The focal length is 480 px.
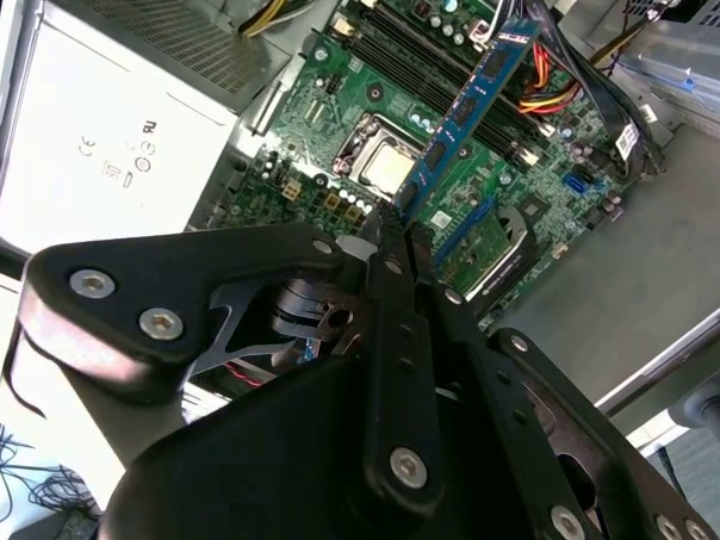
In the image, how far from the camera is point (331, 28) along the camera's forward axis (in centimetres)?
29.0

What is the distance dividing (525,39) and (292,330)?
0.115m

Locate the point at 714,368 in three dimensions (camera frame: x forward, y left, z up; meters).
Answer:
(0.230, -0.175, -0.049)

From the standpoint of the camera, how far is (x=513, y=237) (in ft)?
0.992

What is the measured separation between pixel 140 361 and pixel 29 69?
17.1 centimetres

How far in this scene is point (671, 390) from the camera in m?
0.239

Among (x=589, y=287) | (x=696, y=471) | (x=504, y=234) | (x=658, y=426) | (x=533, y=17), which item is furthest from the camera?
(x=696, y=471)

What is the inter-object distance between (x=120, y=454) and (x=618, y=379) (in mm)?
267

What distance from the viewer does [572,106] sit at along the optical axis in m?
0.316

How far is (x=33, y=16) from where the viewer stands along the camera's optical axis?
6.65 inches

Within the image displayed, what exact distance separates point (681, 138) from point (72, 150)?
370 mm

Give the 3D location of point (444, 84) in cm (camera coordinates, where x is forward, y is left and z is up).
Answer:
(30.9, -5.5, 12.2)

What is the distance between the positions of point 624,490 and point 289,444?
6.3 cm

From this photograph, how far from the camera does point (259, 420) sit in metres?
0.068

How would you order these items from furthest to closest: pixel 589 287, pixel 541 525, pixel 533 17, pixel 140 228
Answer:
pixel 589 287 > pixel 533 17 > pixel 140 228 > pixel 541 525

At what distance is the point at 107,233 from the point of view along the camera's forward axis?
217 millimetres

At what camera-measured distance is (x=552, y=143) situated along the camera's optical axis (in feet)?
1.086

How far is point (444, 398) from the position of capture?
0.307 feet

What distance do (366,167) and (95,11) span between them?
0.191m

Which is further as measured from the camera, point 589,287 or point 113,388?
point 589,287

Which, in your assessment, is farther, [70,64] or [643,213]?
[643,213]

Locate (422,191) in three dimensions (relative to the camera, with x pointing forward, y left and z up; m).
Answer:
(0.162, -0.021, 0.027)

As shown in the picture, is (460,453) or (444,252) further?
(444,252)
